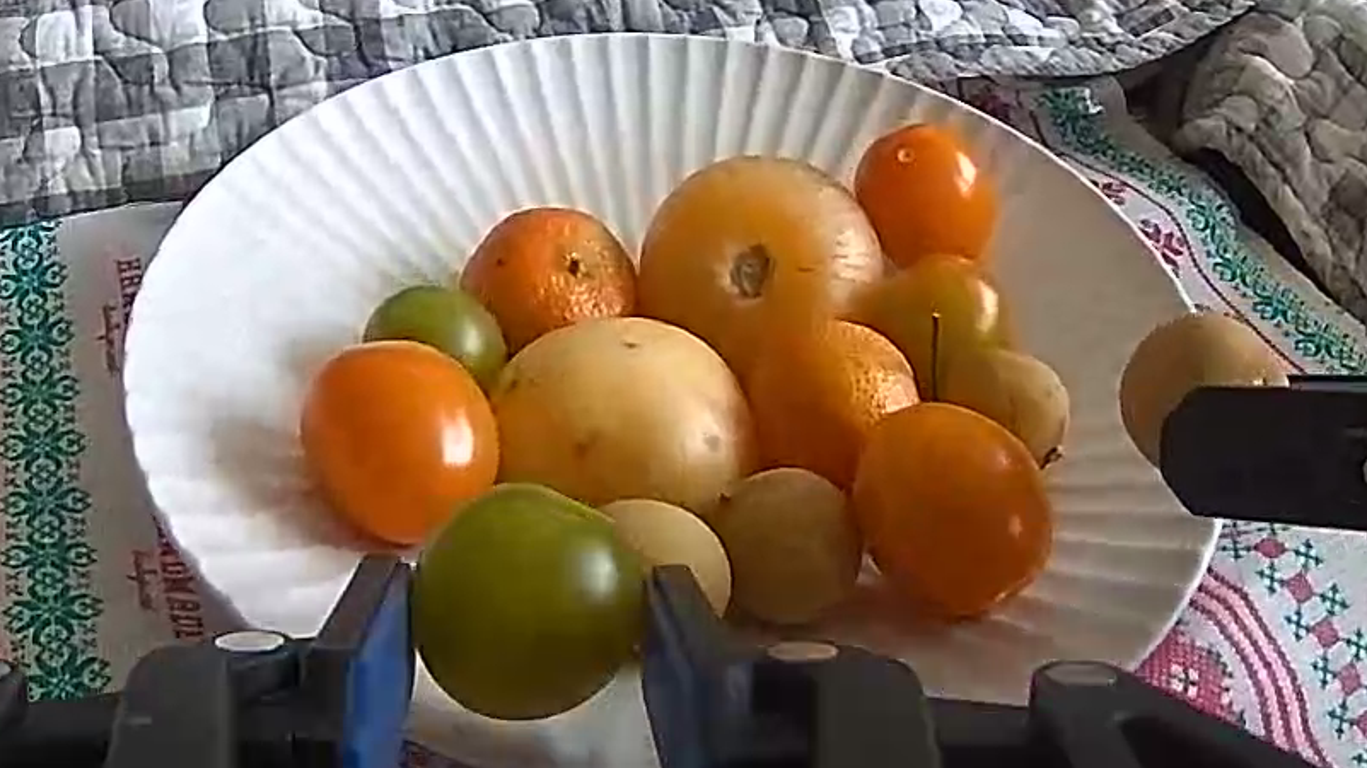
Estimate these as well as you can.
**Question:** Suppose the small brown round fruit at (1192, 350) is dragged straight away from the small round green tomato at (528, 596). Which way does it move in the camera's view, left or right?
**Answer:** right

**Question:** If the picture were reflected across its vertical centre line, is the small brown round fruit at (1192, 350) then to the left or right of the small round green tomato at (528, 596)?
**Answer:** left

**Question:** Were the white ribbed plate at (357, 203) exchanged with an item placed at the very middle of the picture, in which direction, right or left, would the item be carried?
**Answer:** left

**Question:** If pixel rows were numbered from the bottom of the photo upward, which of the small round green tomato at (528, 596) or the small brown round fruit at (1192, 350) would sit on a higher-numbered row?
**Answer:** the small brown round fruit

